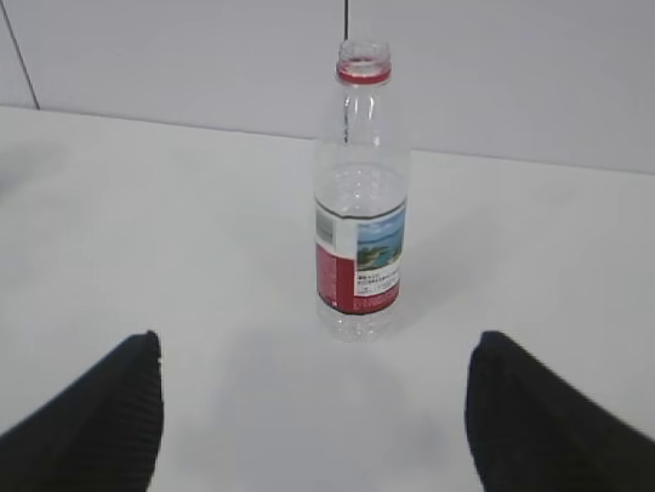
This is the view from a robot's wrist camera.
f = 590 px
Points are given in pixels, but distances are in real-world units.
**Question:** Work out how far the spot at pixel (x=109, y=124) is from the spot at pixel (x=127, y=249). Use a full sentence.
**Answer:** A straight line from the spot at pixel (x=109, y=124) to the spot at pixel (x=127, y=249) would be 25 centimetres long.

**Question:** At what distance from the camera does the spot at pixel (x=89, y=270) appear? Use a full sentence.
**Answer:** Measured from the camera, the spot at pixel (x=89, y=270) is 52 centimetres away.

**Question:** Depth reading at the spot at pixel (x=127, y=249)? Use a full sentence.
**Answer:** From the viewpoint of this photo, the spot at pixel (x=127, y=249) is 54 centimetres away.

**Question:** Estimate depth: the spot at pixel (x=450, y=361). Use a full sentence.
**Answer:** Looking through the camera, the spot at pixel (x=450, y=361) is about 44 centimetres away.

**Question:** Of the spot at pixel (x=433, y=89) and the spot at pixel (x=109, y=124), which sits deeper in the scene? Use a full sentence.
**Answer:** Of the spot at pixel (x=433, y=89) and the spot at pixel (x=109, y=124), the one with the larger depth is the spot at pixel (x=109, y=124).

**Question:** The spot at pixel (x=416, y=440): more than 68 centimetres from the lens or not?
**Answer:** no

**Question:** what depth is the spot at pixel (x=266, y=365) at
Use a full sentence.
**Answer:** Seen from the camera, the spot at pixel (x=266, y=365) lies at a depth of 44 centimetres.

